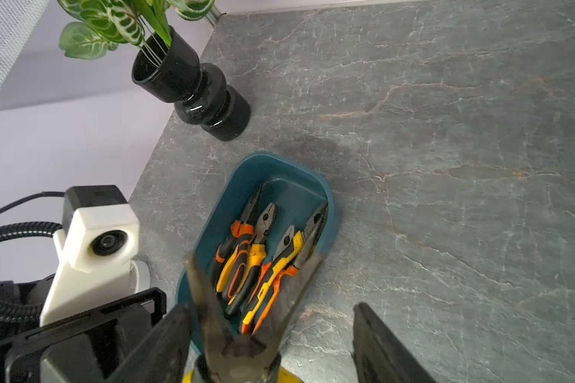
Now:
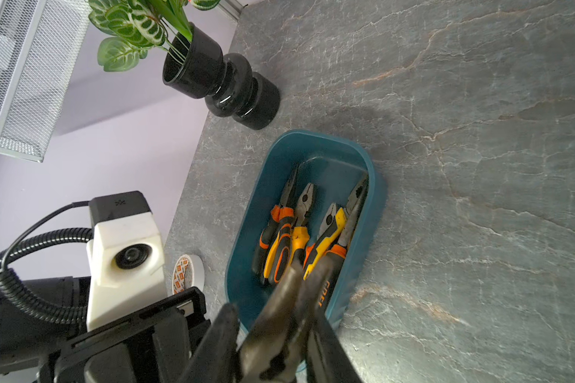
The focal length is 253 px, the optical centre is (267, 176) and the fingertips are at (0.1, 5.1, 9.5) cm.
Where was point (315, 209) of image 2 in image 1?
[274, 228]
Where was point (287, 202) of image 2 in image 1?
[248, 219]
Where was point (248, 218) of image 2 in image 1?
[207, 230]
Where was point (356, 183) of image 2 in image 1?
[315, 209]
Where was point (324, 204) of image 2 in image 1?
[283, 224]
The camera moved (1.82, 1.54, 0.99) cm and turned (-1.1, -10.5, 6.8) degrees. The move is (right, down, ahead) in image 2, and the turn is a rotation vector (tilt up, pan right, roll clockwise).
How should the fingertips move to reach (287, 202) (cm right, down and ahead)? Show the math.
Same point in image 1: (248, 219)
Lens distortion: small
With the camera's turn undone = (248, 219) rotated by (1.1, 10.5, -6.8) degrees = (299, 213)
Parallax in x = 299 − 287 = 12 px
Pixels from centre = 299 − 267 = 32 px
Depth = (focal length × move right − pixels from centre × move ahead) / parallax = (253 × 1.82 − 32 × 0.99) / 12 = (460.46 − 31.68) / 12 = 428.78 / 12 = 35.7 cm
Right of the camera ≈ 2.8 cm
Down from the camera ≈ 3.4 cm
From the fingertips = (right, down, depth) − fingertips = (2.8, 3.4, 35.7) − (0.1, 5.1, 9.5) = (2.7, -1.7, 26.2) cm
Between the fingers? no
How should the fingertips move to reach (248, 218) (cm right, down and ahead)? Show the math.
Same point in image 1: (207, 230)
Lens distortion: small
With the camera's turn undone = (207, 230) rotated by (1.1, 10.5, -6.8) degrees = (261, 228)
Parallax in x = 261 − 248 = 13 px
Pixels from centre = 261 − 267 = -6 px
Depth = (focal length × move right − pixels from centre × move ahead) / parallax = (253 × 1.82 − (-6) × 0.99) / 13 = (460.46 − (-5.94)) / 13 = 466.4 / 13 = 35.9 cm
Right of the camera ≈ -2.8 cm
Down from the camera ≈ 5.6 cm
From the fingertips = (right, down, depth) − fingertips = (-2.8, 5.6, 35.9) − (0.1, 5.1, 9.5) = (-2.9, 0.5, 26.4) cm
Between the fingers? no
